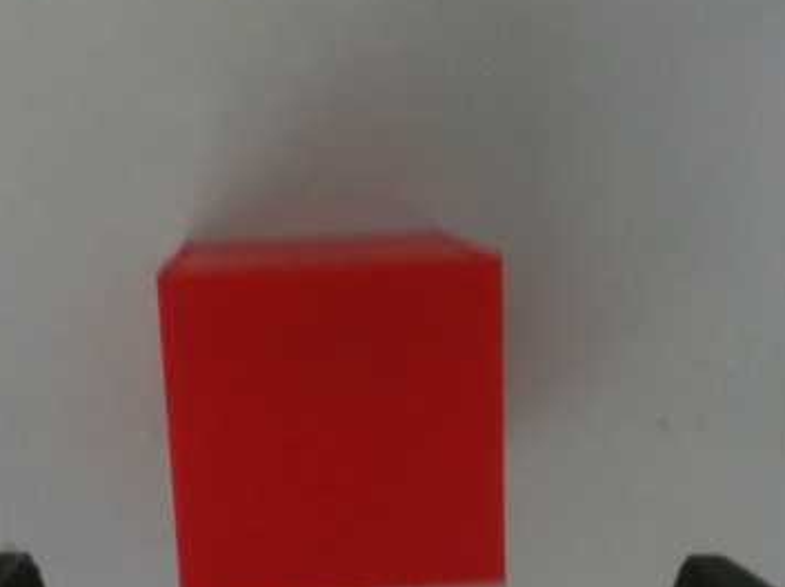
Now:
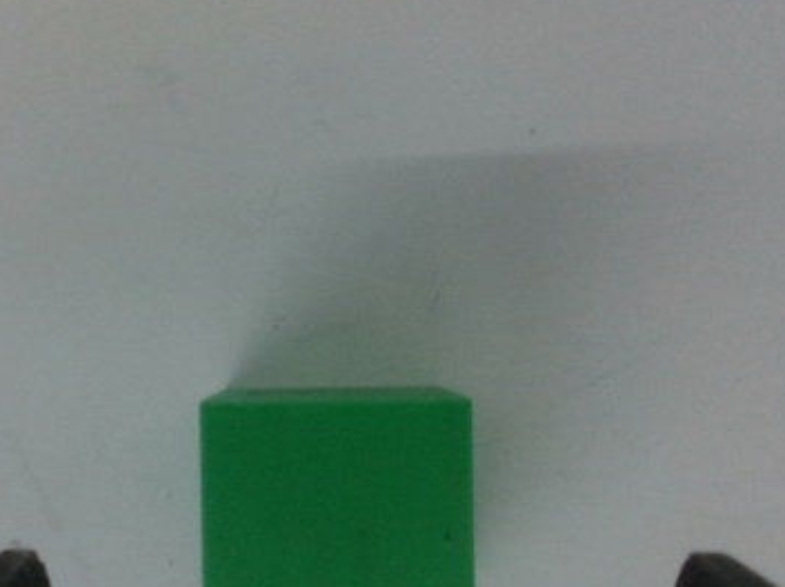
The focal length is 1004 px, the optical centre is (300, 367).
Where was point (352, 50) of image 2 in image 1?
out of view
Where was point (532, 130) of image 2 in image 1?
out of view
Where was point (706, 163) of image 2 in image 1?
out of view
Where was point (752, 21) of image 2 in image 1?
out of view
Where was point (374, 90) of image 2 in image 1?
out of view
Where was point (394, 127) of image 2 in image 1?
out of view
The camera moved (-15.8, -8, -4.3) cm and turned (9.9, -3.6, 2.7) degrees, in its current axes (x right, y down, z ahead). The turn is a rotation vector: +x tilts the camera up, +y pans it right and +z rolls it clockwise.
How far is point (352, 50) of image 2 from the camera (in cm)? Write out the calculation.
Match in image 1: out of view, so can't triangulate
Estimated depth ≈ 22.5 cm
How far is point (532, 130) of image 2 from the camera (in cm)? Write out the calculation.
Match in image 1: out of view, so can't triangulate
Estimated depth ≈ 22.7 cm
